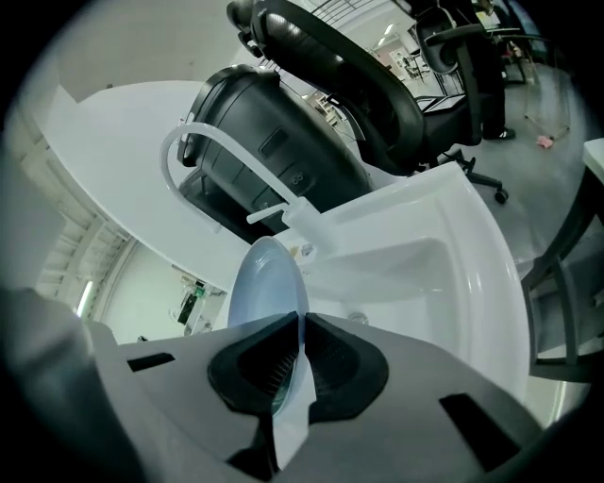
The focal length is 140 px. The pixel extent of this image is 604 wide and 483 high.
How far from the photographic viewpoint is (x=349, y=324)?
85 mm

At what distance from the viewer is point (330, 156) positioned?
50.6cm

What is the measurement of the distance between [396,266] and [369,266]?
48mm

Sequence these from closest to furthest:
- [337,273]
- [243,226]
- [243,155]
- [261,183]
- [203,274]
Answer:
[243,155]
[337,273]
[203,274]
[261,183]
[243,226]

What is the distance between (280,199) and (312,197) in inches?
5.89

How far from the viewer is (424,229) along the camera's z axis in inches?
6.52

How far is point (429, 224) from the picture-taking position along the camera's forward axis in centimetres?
16.2

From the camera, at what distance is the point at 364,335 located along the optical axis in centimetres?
6.9

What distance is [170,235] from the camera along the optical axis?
16.89 inches

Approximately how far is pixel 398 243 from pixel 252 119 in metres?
0.58

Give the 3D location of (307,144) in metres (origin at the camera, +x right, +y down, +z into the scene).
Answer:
(0.013, -0.354, 0.466)

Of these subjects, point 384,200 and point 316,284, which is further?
point 316,284

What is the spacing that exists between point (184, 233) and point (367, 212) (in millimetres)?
632

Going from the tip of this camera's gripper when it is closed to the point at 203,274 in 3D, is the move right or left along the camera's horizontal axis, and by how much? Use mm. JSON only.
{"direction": "left", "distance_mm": 393}

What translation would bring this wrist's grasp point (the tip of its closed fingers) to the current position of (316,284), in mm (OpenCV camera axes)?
(43, 65, 273)

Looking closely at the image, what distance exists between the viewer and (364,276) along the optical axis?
27.2cm

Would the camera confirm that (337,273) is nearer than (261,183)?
Yes

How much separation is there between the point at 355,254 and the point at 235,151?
0.24m

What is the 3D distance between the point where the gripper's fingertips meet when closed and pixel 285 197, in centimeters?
16.6

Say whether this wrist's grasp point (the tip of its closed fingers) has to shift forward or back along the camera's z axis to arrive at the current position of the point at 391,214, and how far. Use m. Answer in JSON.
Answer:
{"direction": "forward", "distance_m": 0.112}

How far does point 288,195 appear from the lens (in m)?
0.21

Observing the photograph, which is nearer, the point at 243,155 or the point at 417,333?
the point at 243,155

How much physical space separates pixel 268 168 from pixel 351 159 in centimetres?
37.4

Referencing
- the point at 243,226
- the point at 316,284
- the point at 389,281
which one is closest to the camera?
the point at 389,281

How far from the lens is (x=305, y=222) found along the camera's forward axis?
23.2 cm

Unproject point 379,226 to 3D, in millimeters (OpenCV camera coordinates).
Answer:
(130, -24, 225)

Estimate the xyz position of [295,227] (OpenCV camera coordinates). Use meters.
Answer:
(-0.013, -0.023, 0.240)
